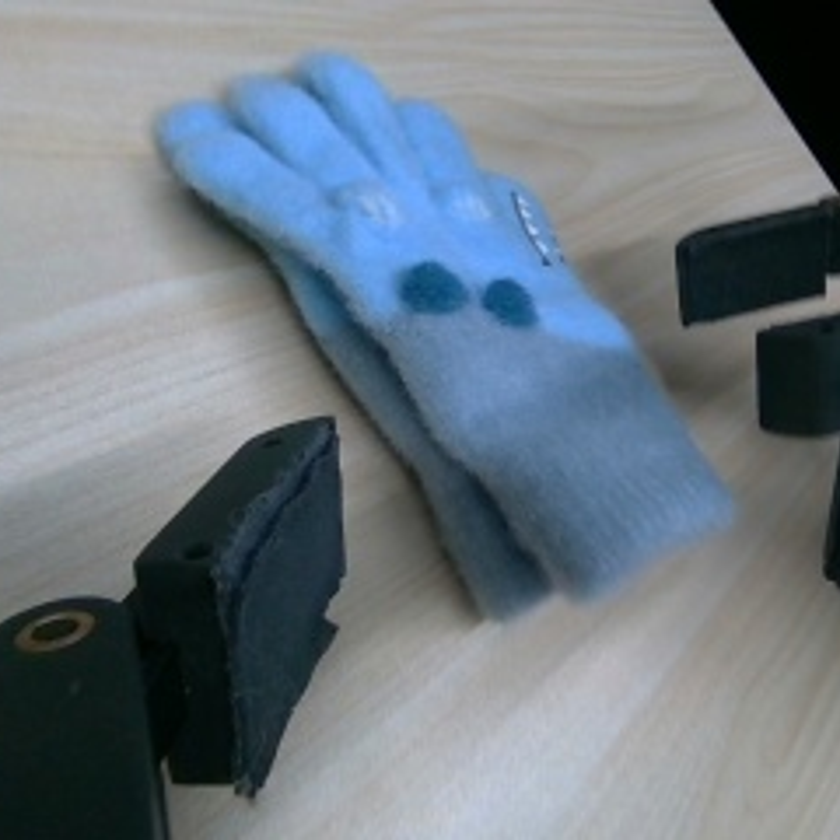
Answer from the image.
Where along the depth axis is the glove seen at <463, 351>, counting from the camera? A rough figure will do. 14 centimetres
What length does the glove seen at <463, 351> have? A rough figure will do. 12 centimetres
